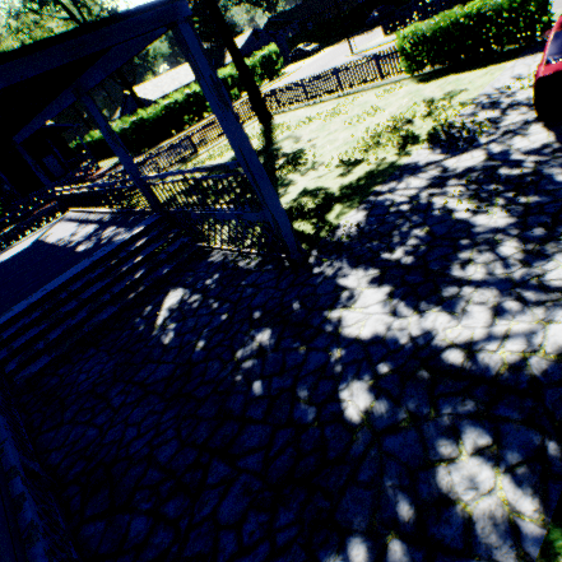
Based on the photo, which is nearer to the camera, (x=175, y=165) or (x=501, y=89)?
(x=501, y=89)

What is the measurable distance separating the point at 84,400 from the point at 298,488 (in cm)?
458

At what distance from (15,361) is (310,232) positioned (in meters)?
6.32

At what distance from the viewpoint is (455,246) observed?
5.87 meters

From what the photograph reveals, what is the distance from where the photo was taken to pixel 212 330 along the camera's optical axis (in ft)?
23.1

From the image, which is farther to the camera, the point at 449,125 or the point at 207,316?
the point at 449,125

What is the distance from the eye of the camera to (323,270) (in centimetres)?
700

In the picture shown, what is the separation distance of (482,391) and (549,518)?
1.18m

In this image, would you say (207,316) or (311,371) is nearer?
(311,371)

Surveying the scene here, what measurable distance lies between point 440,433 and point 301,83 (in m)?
21.4

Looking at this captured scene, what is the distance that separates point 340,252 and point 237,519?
4504mm

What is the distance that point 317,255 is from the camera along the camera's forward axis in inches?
296

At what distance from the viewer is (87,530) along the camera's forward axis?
476 cm

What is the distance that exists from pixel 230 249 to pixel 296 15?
68928mm

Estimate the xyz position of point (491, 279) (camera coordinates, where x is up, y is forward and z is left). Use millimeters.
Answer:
(21, 4988, -2673)

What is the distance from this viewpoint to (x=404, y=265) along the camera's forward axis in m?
6.06

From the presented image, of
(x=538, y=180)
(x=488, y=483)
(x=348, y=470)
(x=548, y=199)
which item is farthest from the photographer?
(x=538, y=180)

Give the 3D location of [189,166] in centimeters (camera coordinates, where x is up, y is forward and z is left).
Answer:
(606, 2163, 475)

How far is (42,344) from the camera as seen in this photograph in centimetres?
851

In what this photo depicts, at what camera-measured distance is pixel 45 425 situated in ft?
22.9

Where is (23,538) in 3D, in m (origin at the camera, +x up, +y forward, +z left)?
(-2.07, 3.52, 2.06)

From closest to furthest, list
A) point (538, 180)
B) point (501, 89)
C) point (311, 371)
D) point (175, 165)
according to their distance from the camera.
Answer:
point (311, 371), point (538, 180), point (501, 89), point (175, 165)

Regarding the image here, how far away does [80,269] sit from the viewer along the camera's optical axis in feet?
31.3
